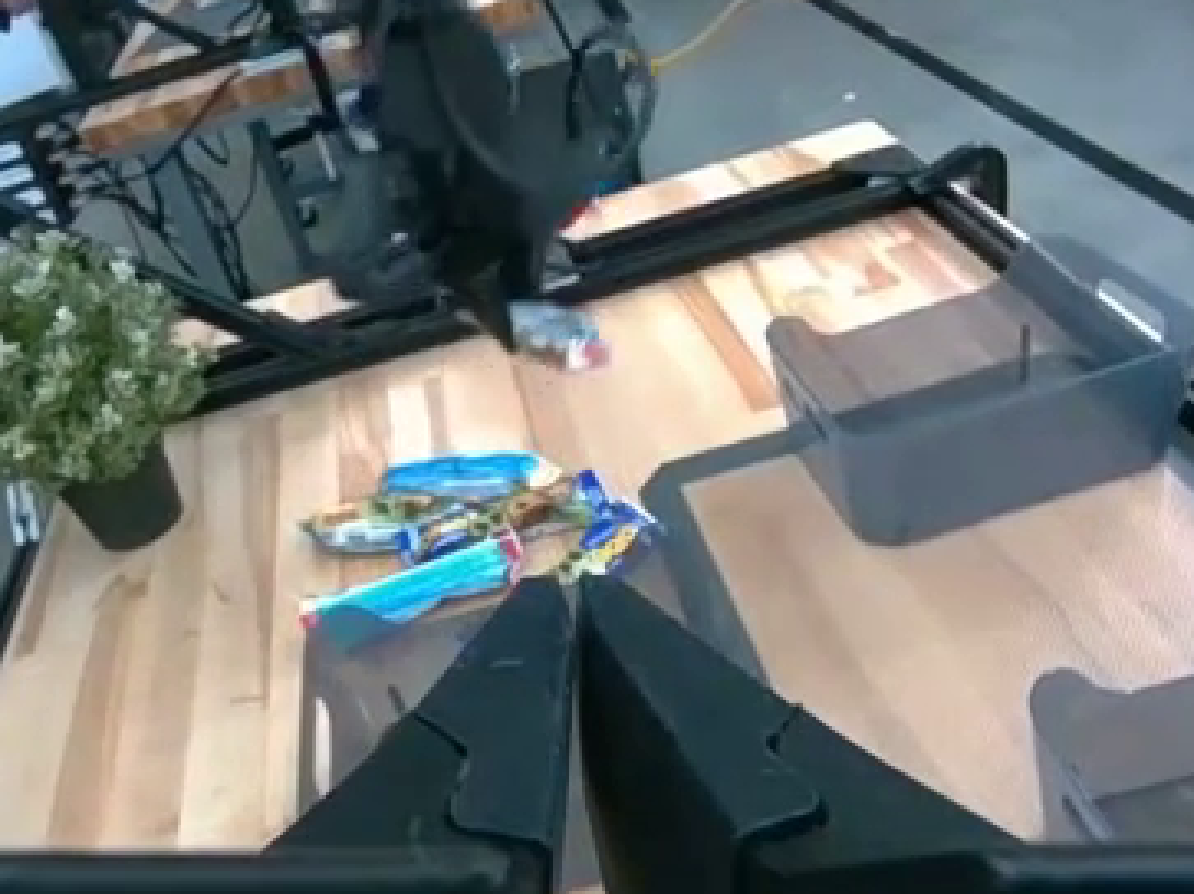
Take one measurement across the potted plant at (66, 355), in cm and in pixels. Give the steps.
Physical size: about 15.5 cm
Edges: (21, 476), (106, 248)
Size in pixels = sqrt((106 - 21)^2 + (476 - 248)^2) = 243 px
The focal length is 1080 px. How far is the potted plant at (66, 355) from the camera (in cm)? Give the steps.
Distance from the camera = focal length * physical size / size in pixels = 1080 * 15.5 / 243 = 68.9 cm
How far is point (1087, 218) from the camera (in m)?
2.313
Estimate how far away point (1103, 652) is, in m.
0.492
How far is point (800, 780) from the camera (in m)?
0.066
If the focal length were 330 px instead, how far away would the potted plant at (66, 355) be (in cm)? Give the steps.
Distance from the camera = focal length * physical size / size in pixels = 330 * 15.5 / 243 = 21.0 cm
